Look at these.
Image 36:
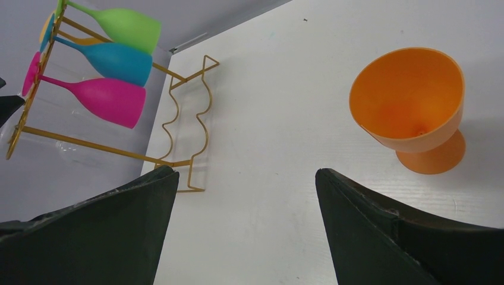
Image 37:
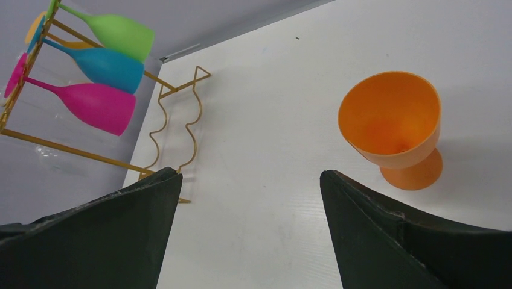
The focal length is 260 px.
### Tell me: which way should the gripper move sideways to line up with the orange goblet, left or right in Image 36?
Right.

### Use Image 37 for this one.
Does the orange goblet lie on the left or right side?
Right.

